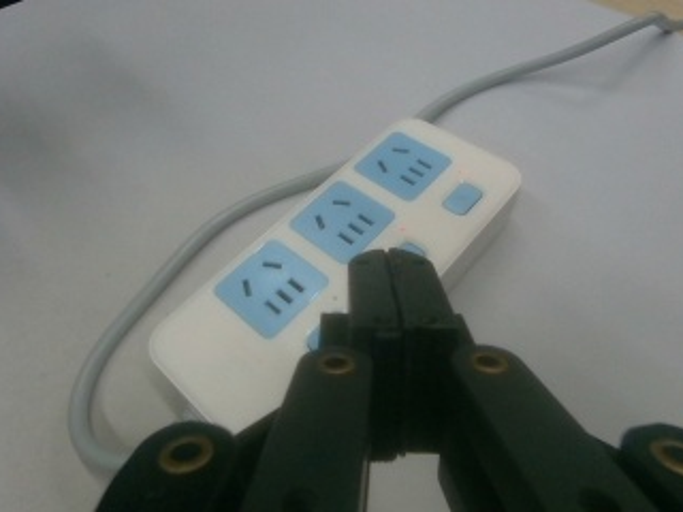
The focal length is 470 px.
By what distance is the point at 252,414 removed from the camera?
0.156 meters

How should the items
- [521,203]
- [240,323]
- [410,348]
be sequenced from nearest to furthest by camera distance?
[410,348] → [240,323] → [521,203]

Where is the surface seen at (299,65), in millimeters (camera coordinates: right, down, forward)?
(-28, -129, 312)

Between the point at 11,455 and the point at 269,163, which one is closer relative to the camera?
the point at 11,455

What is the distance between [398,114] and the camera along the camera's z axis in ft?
0.915

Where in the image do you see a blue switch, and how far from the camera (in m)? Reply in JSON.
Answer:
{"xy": [466, 199], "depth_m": 0.202}

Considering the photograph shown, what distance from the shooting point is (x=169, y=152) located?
0.896ft

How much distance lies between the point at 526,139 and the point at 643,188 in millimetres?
65

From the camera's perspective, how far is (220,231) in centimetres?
23.8

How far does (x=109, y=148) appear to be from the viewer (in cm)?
27.9

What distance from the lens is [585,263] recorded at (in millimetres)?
214

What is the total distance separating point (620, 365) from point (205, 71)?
29.6 centimetres

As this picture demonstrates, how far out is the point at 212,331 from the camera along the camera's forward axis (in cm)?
17.4

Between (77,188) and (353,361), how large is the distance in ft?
0.812

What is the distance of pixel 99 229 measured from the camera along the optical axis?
0.244 meters

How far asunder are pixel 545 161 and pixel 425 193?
90 mm

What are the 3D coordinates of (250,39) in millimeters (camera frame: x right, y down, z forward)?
(-65, -156, 333)

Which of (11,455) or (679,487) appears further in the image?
(11,455)
